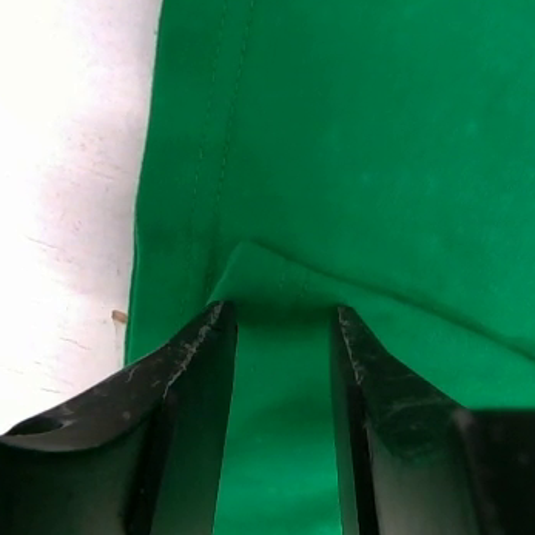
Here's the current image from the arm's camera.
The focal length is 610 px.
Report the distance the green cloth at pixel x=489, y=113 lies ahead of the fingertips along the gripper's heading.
32mm
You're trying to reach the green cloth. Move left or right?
right
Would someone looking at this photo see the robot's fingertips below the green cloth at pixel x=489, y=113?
yes
